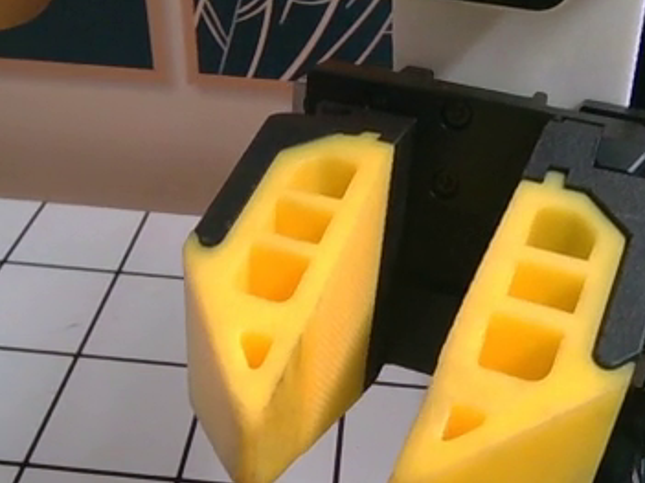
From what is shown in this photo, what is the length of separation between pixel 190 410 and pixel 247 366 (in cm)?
41.7

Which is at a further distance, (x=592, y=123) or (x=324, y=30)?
(x=324, y=30)

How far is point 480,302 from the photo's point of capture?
107mm

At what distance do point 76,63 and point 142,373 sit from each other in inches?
12.78

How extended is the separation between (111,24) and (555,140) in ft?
2.00

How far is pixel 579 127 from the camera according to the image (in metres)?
0.13

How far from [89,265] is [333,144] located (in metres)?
0.53

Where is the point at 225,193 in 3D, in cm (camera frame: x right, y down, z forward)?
(-1.7, -0.8, 12.6)

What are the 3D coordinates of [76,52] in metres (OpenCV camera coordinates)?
(-0.226, -0.172, 0.688)

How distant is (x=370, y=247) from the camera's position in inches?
5.27

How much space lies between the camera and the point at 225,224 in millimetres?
121

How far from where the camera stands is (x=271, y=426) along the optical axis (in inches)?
3.98

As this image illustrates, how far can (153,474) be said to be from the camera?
0.46 meters

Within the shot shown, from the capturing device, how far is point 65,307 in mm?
582

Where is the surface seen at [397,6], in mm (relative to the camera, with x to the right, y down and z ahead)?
(16, -48, 154)

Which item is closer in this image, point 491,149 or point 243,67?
point 491,149

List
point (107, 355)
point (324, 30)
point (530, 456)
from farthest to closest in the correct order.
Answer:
point (324, 30), point (107, 355), point (530, 456)

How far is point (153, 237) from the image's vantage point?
0.66 m

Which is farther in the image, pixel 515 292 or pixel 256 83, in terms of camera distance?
pixel 256 83

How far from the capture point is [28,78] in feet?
2.32

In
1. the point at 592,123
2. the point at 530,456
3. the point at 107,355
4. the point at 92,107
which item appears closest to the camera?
the point at 530,456

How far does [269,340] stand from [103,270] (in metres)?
0.55
